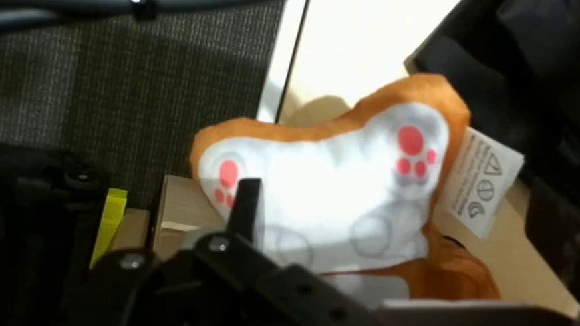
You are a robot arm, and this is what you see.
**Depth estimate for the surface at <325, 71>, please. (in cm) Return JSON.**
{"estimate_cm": 21.4}

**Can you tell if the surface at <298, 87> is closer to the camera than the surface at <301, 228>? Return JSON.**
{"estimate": false}

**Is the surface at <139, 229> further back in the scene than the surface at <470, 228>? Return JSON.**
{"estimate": true}

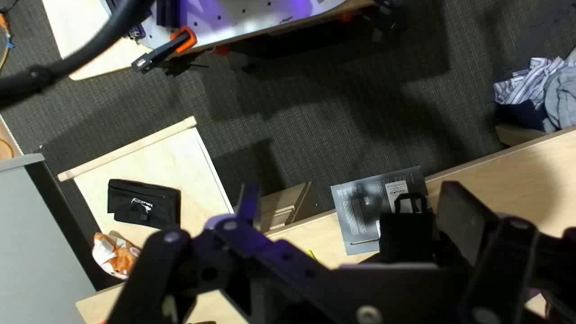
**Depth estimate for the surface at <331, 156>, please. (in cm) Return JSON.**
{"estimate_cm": 136.2}

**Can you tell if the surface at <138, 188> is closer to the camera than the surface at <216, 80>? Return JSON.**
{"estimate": true}

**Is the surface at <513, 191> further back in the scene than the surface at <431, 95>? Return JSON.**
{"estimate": false}

